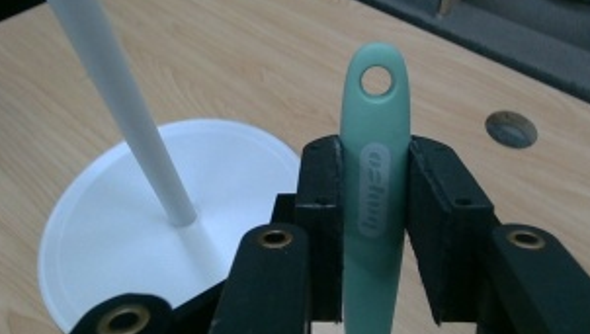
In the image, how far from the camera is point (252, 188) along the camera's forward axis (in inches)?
13.94

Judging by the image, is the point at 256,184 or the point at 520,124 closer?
the point at 256,184

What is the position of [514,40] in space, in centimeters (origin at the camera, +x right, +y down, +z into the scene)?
(78.4, -45.3, 142.1)

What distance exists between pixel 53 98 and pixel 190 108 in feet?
0.459

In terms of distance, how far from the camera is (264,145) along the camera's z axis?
0.381 meters

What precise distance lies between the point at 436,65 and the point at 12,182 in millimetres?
417

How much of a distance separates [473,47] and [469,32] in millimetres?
82

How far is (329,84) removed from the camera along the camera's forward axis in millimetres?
440

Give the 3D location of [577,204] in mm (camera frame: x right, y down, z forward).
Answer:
(238, 32, 337)

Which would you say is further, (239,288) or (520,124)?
(520,124)

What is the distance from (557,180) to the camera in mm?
352

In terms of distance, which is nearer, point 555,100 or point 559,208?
point 559,208

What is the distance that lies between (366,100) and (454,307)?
1.82 inches

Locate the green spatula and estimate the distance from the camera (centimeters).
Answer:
(370, 204), 10.6 centimeters

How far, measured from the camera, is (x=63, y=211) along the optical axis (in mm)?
350

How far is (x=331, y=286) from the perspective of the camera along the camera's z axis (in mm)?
81

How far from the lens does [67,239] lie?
1.100ft

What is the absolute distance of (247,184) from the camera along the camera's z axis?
14.02 inches
